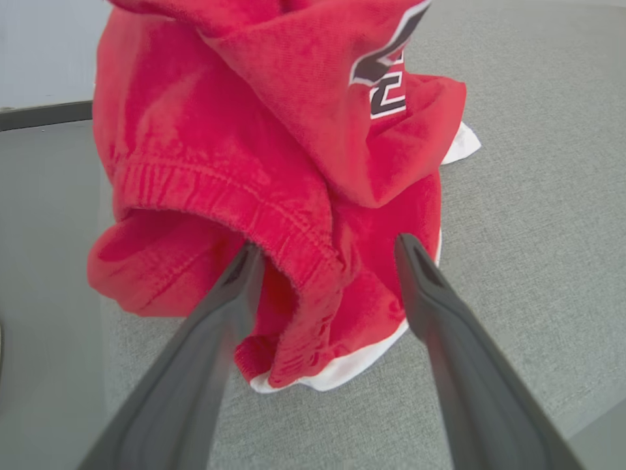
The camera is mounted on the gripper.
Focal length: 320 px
what is distance between pixel x=75, y=38 and pixel x=377, y=445
Give it in inches. Leave out the unit.

32

How far does pixel x=514, y=162 lie from the point of view of this shot (inches)? Leave out the unit.

11

In this picture, how far from the camera is pixel x=26, y=330 (inches)? Leave out the unit.

19

Give me the range from the camera to pixel x=10, y=25. Give it in inches. Leave out the unit.

22

